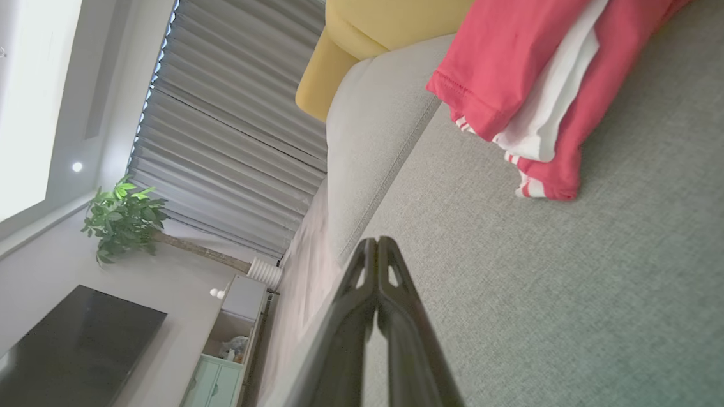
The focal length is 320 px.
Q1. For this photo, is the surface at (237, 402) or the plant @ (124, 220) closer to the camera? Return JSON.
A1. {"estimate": "surface at (237, 402)"}

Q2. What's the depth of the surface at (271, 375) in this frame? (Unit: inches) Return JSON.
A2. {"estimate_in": 83.5}

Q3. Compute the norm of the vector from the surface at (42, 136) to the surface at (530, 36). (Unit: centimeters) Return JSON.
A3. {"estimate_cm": 339.8}

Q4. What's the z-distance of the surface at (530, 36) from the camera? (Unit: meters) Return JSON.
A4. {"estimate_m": 0.166}

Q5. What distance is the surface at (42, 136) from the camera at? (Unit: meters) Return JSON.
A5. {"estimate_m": 2.406}

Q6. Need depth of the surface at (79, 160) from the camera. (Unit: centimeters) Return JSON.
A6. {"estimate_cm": 311.6}

